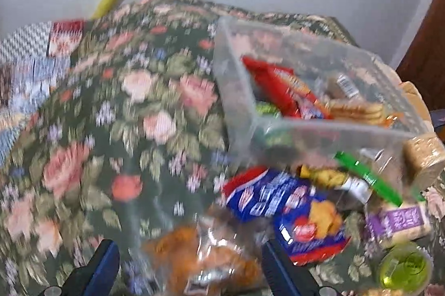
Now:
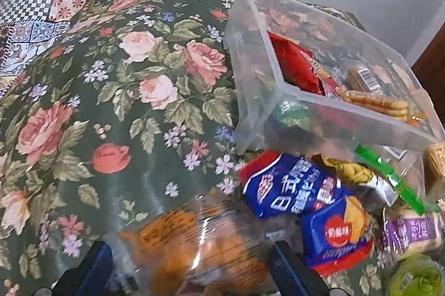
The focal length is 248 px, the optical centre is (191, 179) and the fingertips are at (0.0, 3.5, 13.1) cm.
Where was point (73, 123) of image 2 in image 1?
[91, 160]
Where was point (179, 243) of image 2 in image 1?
[183, 253]
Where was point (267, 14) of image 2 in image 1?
[251, 36]
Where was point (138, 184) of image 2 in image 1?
[150, 206]
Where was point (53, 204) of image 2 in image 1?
[83, 229]
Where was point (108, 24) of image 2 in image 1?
[109, 66]
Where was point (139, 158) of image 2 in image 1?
[150, 185]
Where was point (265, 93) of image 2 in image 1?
[246, 120]
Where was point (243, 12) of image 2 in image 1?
[225, 46]
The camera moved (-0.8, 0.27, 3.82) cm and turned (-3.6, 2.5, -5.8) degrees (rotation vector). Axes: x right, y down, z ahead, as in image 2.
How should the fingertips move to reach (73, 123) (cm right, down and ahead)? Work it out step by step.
In image 1: (91, 160)
Lens distortion: too large to triangulate
Depth by eye ≈ 16.9 cm
Right of the camera ≈ -8.9 cm
Down from the camera ≈ -4.2 cm
From the fingertips = (right, down, depth) − fingertips = (-8.9, -4.2, 16.9) − (0.0, 3.5, 13.1) = (-8.9, -7.7, 3.8) cm
Between the fingers? no
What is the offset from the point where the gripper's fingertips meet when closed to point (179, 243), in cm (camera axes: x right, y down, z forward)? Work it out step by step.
In image 1: (183, 253)
Lens distortion: too large to triangulate
Depth by eye ≈ 12.2 cm
Right of the camera = (x − centre x) × depth ÷ focal length = (179 − 191) × 12.2 ÷ 248 = -0.6 cm
Down from the camera = (y − centre y) × depth ÷ focal length = (243 − 179) × 12.2 ÷ 248 = 3.1 cm
From the fingertips = (right, down, depth) − fingertips = (-0.6, 3.1, 12.2) − (0.0, 3.5, 13.1) = (-0.6, -0.4, -0.9) cm
Between the fingers? yes
